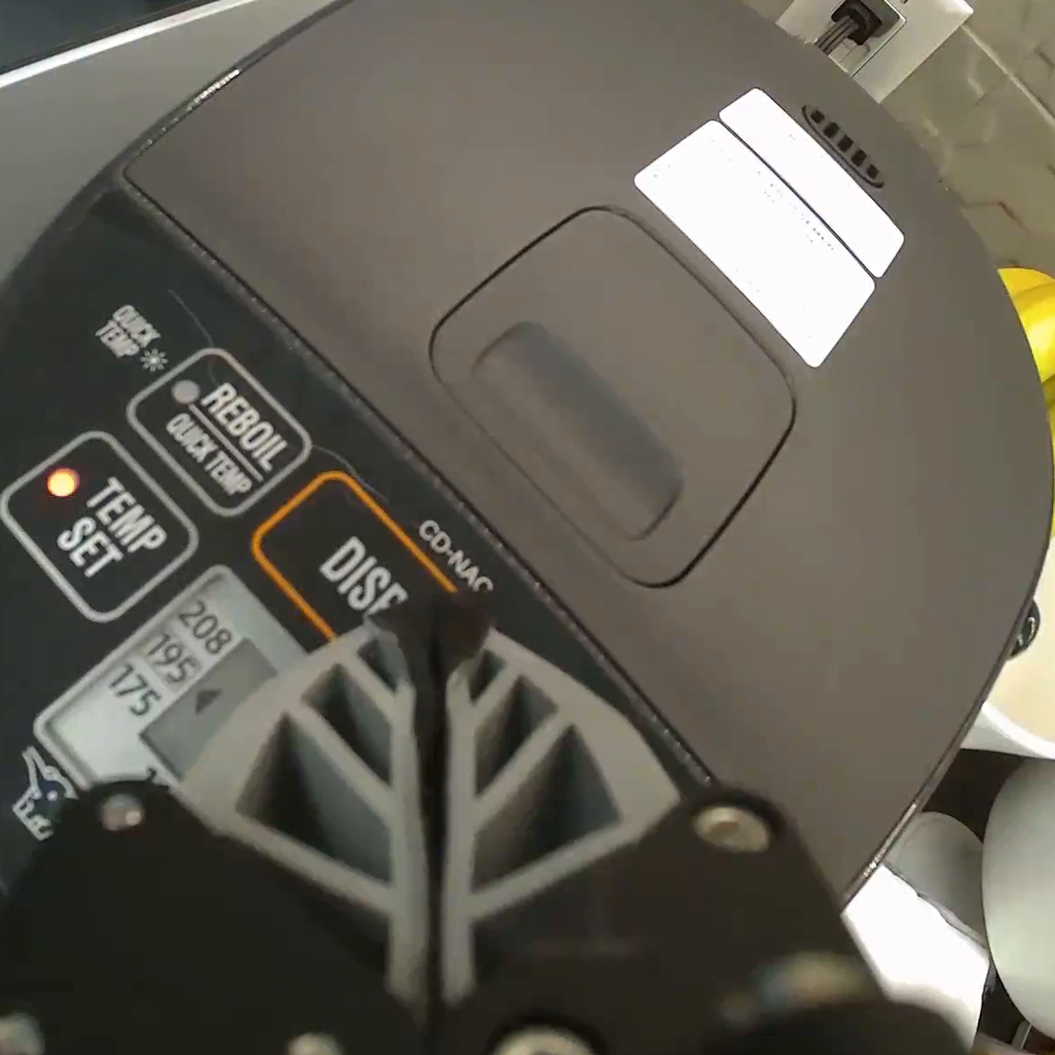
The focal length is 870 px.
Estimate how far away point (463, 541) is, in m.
0.126
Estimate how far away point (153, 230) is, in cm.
13.6
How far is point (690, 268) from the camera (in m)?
0.167
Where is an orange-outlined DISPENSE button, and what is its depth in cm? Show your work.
Pixel: (331, 548)
Opposite edges: (300, 609), (393, 522)
Apparent size = sqrt((393 - 300)^2 + (609 - 522)^2) = 127 px
True size: about 1.8 cm
Distance = focal length * true size / apparent size = 870 * 1.8 / 127 = 12.3 cm
